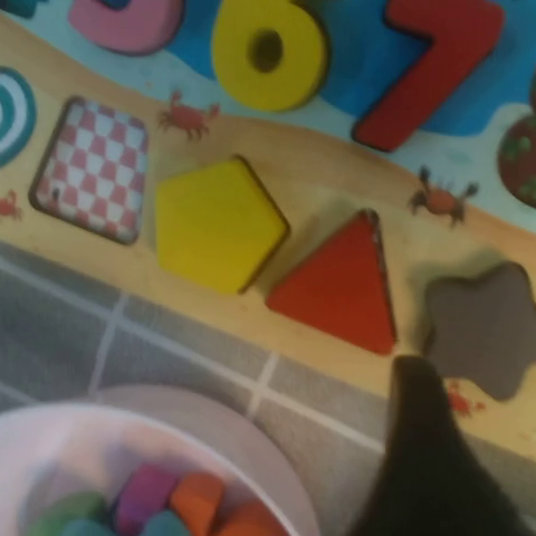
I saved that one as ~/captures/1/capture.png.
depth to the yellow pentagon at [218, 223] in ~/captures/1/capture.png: 18.6 cm
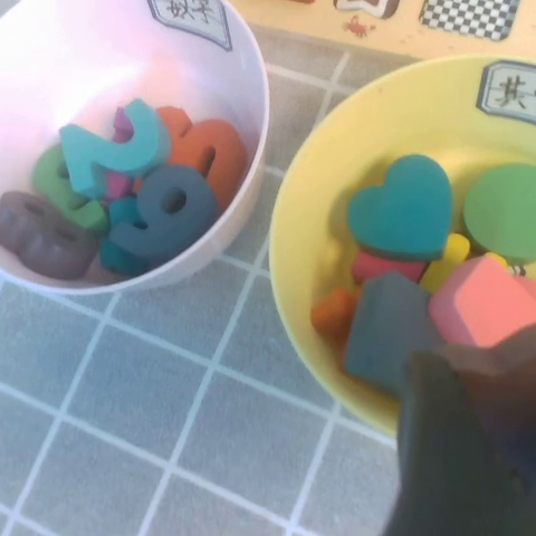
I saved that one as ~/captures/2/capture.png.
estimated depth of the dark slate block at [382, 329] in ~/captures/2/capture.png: 20.2 cm
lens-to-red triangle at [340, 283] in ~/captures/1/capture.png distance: 18.3 cm
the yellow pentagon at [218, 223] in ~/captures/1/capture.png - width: 3.6 cm
